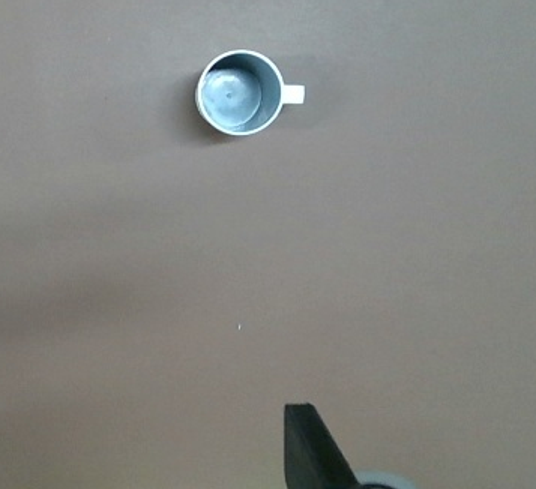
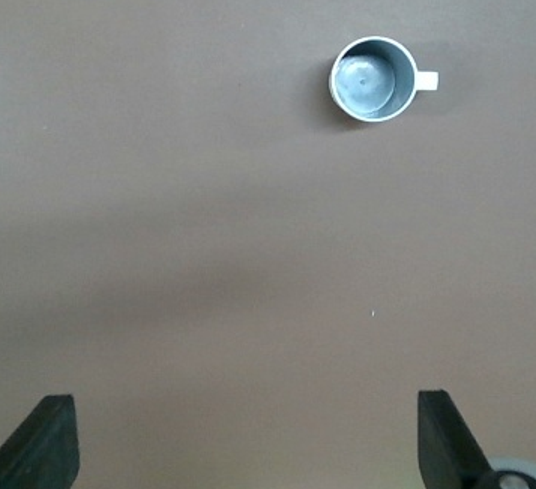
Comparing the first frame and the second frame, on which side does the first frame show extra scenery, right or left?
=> right
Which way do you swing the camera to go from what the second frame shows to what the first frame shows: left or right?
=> right
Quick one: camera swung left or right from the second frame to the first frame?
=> right
